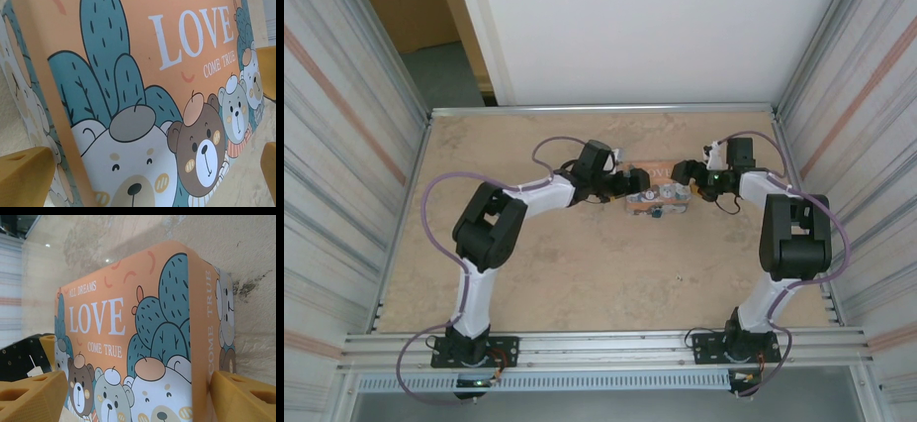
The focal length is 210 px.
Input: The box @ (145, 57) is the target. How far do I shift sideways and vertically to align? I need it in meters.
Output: left 0.004 and up 0.042
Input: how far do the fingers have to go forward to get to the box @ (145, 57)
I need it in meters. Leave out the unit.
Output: 0.011
